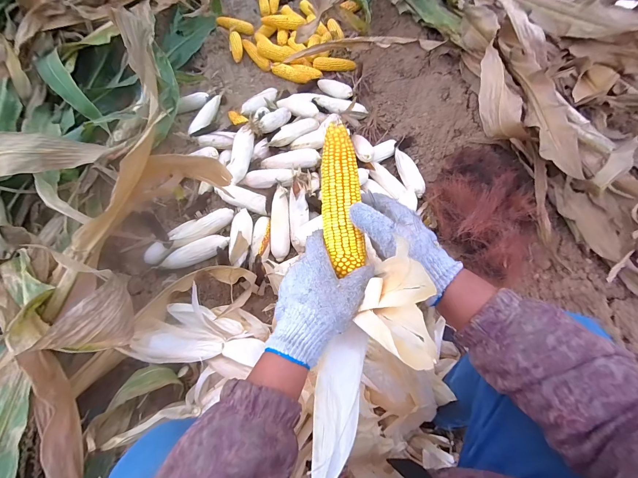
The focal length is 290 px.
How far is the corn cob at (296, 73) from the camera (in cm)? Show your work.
Edges: (271, 68), (322, 75)
Physical span ≈ 23.0 cm
Span in the image = √((322 − 271)² + (75 − 68)²) = 51 px
Depth = focal length × physical span ÷ span in the image = 290 × 23.0 ÷ 51 = 130.8 cm
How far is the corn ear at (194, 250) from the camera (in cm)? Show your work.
Edges: (159, 267), (229, 237)
Physical span ≈ 22.4 cm
Span in the image = √((229 − 159)² + (267 − 237)²) = 76 px
Depth = focal length × physical span ÷ span in the image = 290 × 22.4 ÷ 76 = 85.5 cm
